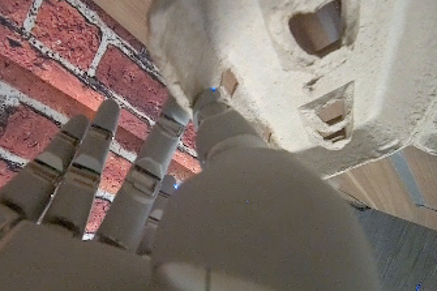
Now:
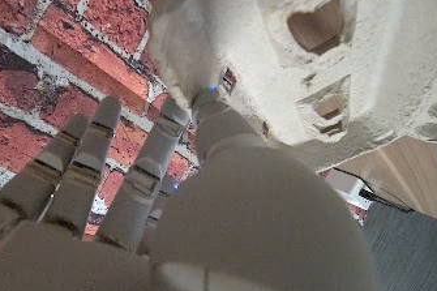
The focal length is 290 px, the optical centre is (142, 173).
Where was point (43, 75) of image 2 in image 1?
out of view
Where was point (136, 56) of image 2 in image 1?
[90, 72]
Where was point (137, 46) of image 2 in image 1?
[91, 62]
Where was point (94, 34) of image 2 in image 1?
[44, 51]
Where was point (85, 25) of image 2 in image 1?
[33, 42]
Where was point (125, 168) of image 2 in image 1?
hidden
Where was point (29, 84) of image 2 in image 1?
out of view
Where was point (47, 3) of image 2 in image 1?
out of view
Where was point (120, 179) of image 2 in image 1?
hidden
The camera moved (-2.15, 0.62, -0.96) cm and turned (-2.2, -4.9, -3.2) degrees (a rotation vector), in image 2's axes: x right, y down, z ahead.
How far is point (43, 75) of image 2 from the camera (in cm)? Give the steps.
Same point in image 1: out of view, so can't triangulate
Estimated depth ≈ 37.5 cm
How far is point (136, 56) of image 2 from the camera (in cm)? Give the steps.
Same point in image 1: (90, 72)
Lens distortion: small, but non-square pixels can throw off triangulation
Estimated depth ≈ 41.7 cm
